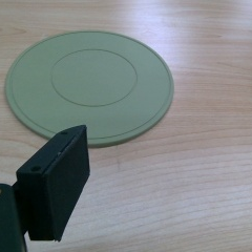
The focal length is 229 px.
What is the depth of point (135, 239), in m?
0.148
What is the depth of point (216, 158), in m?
0.195
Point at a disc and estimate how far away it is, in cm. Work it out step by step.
Pixel: (89, 85)
Edge pixels: (5, 89), (172, 89)
Apparent size = 172 - 5 = 167 px
Real size ≈ 15.3 cm
Depth = focal length * real size / apparent size = 229 * 15.3 / 167 = 21.0 cm
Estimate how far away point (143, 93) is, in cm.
22.2
